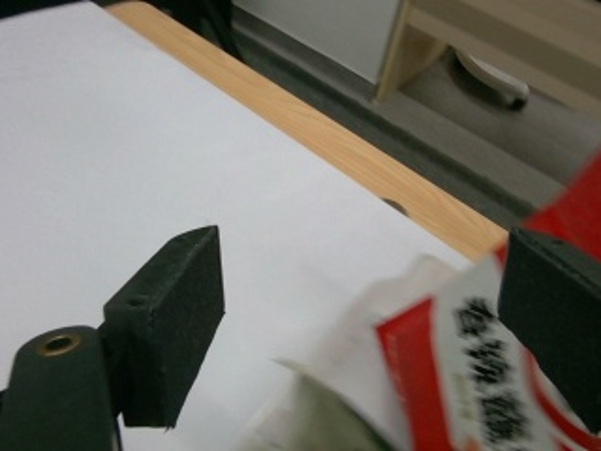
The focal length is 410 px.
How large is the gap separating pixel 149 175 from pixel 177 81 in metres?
0.164

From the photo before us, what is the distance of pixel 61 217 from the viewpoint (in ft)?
1.230

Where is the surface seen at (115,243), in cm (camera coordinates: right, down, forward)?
(-16.0, 1.6, 36.5)

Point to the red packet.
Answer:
(481, 376)

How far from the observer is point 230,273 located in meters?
0.358

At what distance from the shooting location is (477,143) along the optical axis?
1.494 meters

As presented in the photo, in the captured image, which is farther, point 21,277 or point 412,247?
point 412,247

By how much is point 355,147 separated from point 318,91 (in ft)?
3.765

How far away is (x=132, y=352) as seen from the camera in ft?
0.225

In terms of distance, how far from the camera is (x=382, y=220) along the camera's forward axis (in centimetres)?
41.3

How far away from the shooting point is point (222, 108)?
1.622 feet

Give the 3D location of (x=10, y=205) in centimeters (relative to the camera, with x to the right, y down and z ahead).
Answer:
(-25.7, -1.8, 37.7)

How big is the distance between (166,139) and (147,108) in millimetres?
61

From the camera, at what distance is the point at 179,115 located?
0.478 m

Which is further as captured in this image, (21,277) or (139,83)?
(139,83)

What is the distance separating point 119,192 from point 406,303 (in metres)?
0.284

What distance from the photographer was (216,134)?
1.527 ft

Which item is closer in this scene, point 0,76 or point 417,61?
point 0,76
